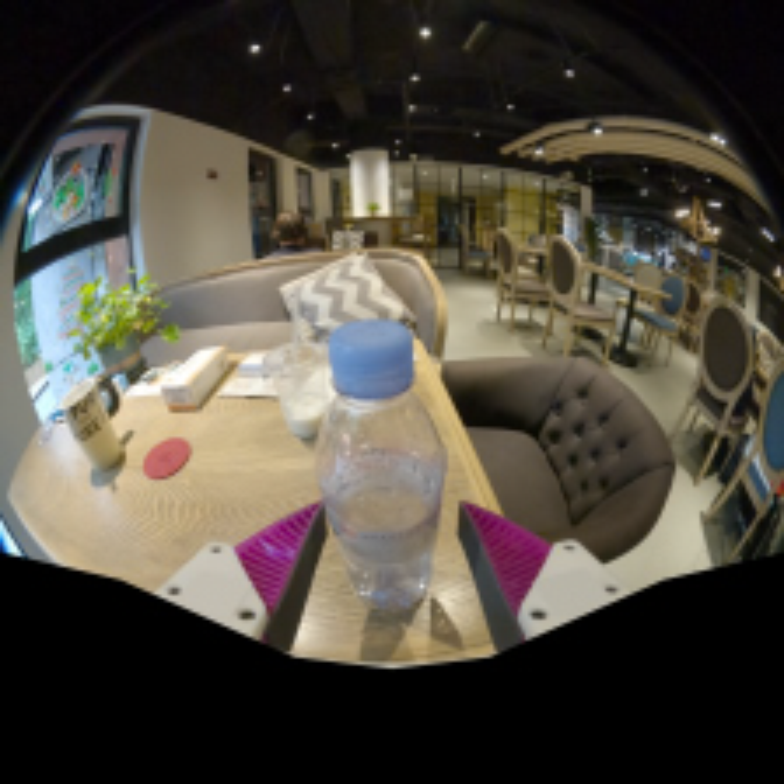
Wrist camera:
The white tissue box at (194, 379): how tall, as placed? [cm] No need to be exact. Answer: 5
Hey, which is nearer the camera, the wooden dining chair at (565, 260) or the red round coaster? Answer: red round coaster
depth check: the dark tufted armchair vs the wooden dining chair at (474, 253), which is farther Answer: wooden dining chair
